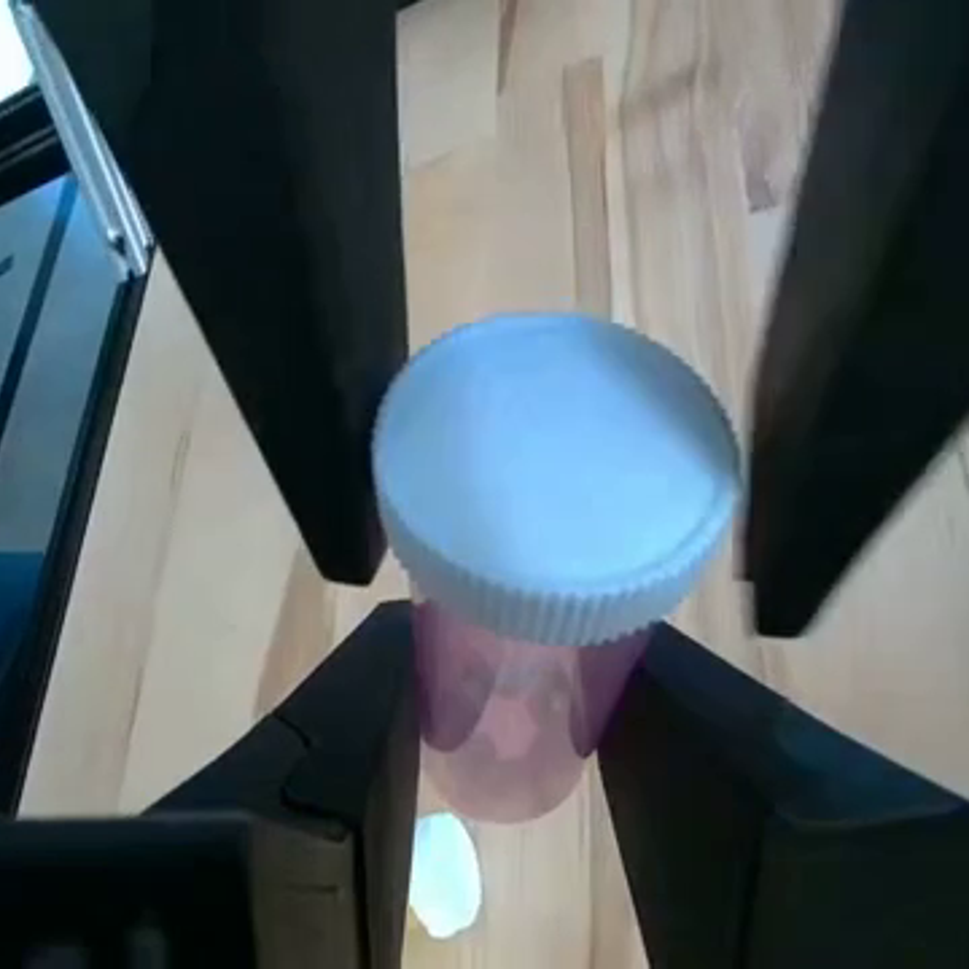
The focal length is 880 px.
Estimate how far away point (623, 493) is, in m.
0.061
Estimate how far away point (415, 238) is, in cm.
33.1
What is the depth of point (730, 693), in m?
0.078
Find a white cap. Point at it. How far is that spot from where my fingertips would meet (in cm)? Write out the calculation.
Where the fingertips would meet: at (510, 634), depth ≈ 10.9 cm
White cap: at (555, 448), depth ≈ 6.3 cm
Ahead = object depth - fingertip depth = 6.3 - 10.9 = -4.6 cm
Right of the fingertips ≈ -0.1 cm
Down from the fingertips ≈ -2.1 cm
Straight-line distance = √(ahead² + right² + down²) = √((-4.6)² + (-0.1)² + (-2.1)²) = 5.1 cm
